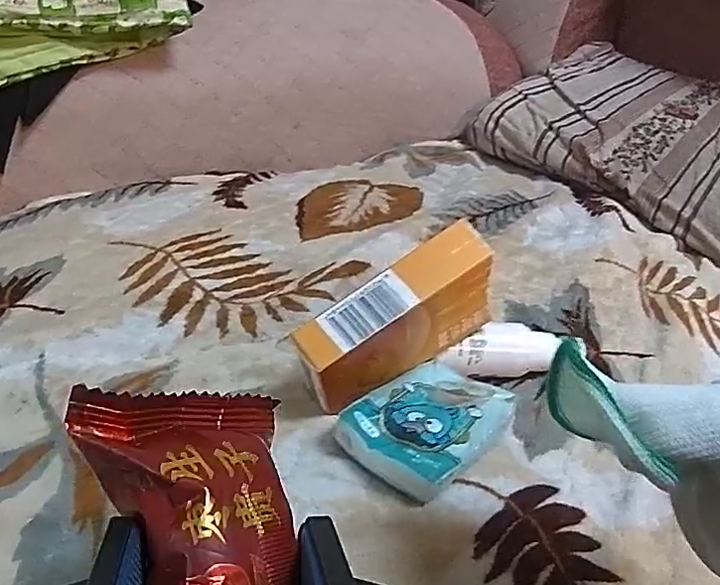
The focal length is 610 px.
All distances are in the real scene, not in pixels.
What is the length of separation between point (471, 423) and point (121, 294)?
22.9 centimetres

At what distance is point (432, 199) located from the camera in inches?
22.80

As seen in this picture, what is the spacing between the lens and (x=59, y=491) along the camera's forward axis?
0.702 feet

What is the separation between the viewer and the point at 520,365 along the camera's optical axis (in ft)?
1.079

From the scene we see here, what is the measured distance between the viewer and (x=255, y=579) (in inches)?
3.88

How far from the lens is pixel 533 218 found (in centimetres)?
53.5

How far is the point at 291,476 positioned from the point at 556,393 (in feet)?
0.398

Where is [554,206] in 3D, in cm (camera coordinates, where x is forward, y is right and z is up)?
(56.1, 18.8, 8.5)

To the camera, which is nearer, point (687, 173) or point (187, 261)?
point (187, 261)

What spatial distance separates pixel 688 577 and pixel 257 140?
22.34 inches

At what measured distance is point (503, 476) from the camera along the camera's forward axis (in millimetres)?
261

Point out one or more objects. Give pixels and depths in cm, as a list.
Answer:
- red snack packet [215,540]: 10.0 cm

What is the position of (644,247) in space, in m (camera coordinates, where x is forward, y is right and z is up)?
(0.503, 0.255, 0.046)

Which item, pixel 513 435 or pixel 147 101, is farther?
pixel 147 101

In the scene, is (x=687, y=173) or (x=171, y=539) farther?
(x=687, y=173)

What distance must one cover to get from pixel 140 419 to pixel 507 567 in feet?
0.529

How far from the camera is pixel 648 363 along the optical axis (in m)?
0.357

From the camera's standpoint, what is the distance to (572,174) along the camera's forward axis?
25.36 inches
